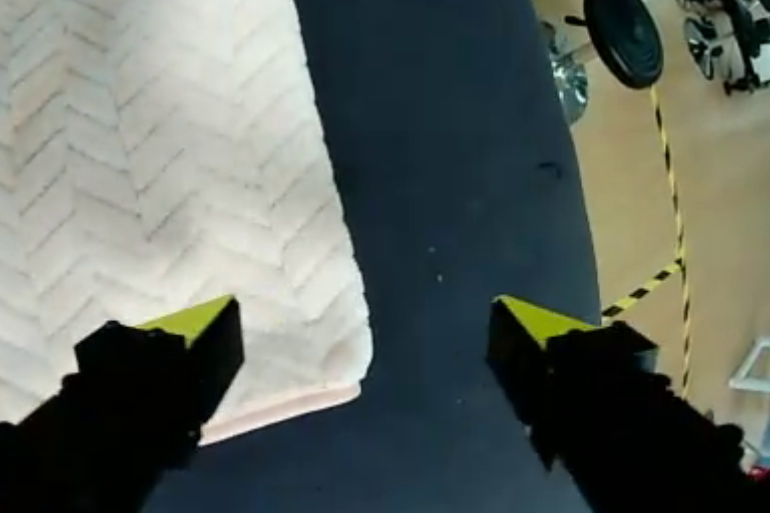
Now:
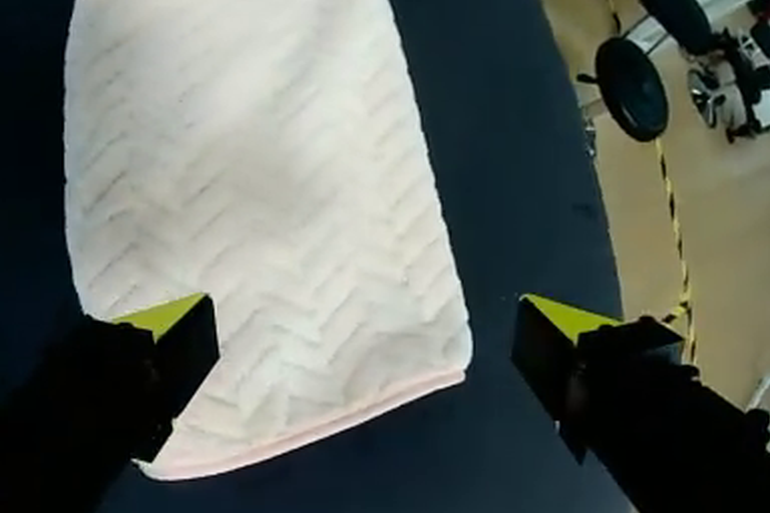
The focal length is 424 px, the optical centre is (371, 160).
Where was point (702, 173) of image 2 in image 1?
[699, 124]
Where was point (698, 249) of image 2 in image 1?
[694, 204]
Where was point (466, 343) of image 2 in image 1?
[362, 350]
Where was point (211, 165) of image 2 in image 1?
[47, 125]
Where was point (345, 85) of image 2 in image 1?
[207, 13]
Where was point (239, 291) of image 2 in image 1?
[70, 273]
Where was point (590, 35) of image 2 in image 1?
out of view
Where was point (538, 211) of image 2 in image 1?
[479, 167]
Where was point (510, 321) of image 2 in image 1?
[437, 314]
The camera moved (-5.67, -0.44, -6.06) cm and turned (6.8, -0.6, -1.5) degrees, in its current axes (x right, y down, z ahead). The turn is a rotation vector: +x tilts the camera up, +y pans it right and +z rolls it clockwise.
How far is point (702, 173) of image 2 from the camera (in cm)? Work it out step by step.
Match in image 1: (699, 124)
Lens distortion: too large to triangulate
Estimated depth ~ 149.0 cm
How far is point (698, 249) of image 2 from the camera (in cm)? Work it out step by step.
Match in image 1: (694, 204)
Lens distortion: too large to triangulate
Estimated depth ~ 135.2 cm
